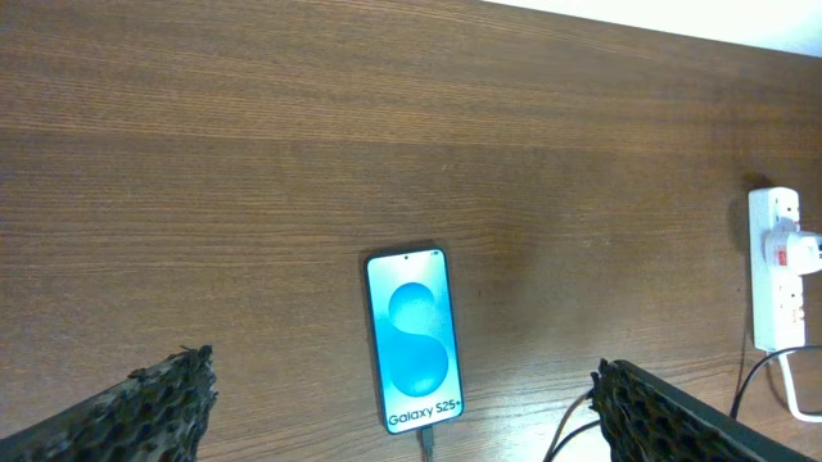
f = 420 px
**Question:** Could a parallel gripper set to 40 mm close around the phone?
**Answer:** no

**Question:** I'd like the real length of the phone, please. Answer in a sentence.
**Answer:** The estimate for the length of the phone is 157 mm.

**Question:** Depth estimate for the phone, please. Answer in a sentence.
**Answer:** The phone sits 371 mm from the camera.

